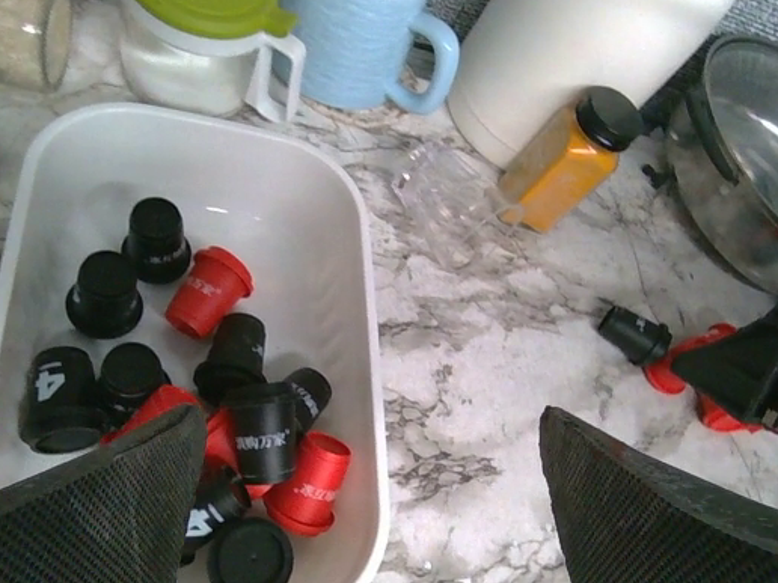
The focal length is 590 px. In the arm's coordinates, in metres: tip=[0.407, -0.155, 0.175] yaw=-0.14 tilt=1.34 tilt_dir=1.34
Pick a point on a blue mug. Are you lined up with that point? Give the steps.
Blue mug: pixel (355, 36)
Where the gripper would land if lowered straight down: (251, 506)
Offset right in the picture ~ 0.032 m
Offset up in the picture ~ 0.283 m
Picture right, in the arm's axes = (cos(yaw), sin(yaw)) = (cos(-0.14), sin(-0.14)) = (0.990, -0.140)
Picture up, in the arm's axes = (-sin(yaw), cos(yaw)) = (0.140, 0.990)
Move = offset right * picture right + offset up * picture up = 0.032 * (0.990, -0.140) + 0.283 * (0.140, 0.990) = (0.071, 0.276) m
Goal = tip + move = (0.407, -0.155) + (0.071, 0.276) = (0.478, 0.121) m
Length of the move = sqrt(0.071**2 + 0.276**2) = 0.285 m
Lined up (within 0.02 m)? 0.285 >= 0.02, so no
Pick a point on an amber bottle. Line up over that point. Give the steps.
Amber bottle: pixel (558, 164)
Where the gripper would land if lowered straight down: (251, 506)
Offset right in the picture ~ 0.176 m
Offset up in the picture ~ 0.229 m
Picture right, in the arm's axes = (cos(yaw), sin(yaw)) = (cos(-0.14), sin(-0.14)) = (0.990, -0.140)
Picture up, in the arm's axes = (-sin(yaw), cos(yaw)) = (0.140, 0.990)
Move = offset right * picture right + offset up * picture up = 0.176 * (0.990, -0.140) + 0.229 * (0.140, 0.990) = (0.206, 0.202) m
Goal = tip + move = (0.407, -0.155) + (0.206, 0.202) = (0.613, 0.047) m
Length of the move = sqrt(0.206**2 + 0.202**2) = 0.289 m
Lined up to begin with (within 0.02 m)? 0.289 >= 0.02, so no
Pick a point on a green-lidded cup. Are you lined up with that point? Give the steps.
Green-lidded cup: pixel (204, 44)
Where the gripper would land if lowered straight down: (251, 506)
Offset right in the picture ~ -0.054 m
Offset up in the picture ~ 0.233 m
Picture right, in the arm's axes = (cos(yaw), sin(yaw)) = (cos(-0.14), sin(-0.14)) = (0.990, -0.140)
Picture up, in the arm's axes = (-sin(yaw), cos(yaw)) = (0.140, 0.990)
Move = offset right * picture right + offset up * picture up = -0.054 * (0.990, -0.140) + 0.233 * (0.140, 0.990) = (-0.021, 0.238) m
Goal = tip + move = (0.407, -0.155) + (-0.021, 0.238) = (0.386, 0.083) m
Length of the move = sqrt((-0.021)**2 + 0.238**2) = 0.239 m
Lined up (within 0.02 m)? 0.239 >= 0.02, so no
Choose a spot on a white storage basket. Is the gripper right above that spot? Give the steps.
White storage basket: pixel (362, 285)
Where the gripper would land if lowered straight down: (251, 506)
Offset right in the picture ~ 0.041 m
Offset up in the picture ~ 0.108 m
Picture right, in the arm's axes = (cos(yaw), sin(yaw)) = (cos(-0.14), sin(-0.14)) = (0.990, -0.140)
Picture up, in the arm's axes = (-sin(yaw), cos(yaw)) = (0.140, 0.990)
Move = offset right * picture right + offset up * picture up = 0.041 * (0.990, -0.140) + 0.108 * (0.140, 0.990) = (0.056, 0.101) m
Goal = tip + move = (0.407, -0.155) + (0.056, 0.101) = (0.463, -0.054) m
Length of the move = sqrt(0.056**2 + 0.101**2) = 0.115 m
Lined up (within 0.02 m)? 0.115 >= 0.02, so no
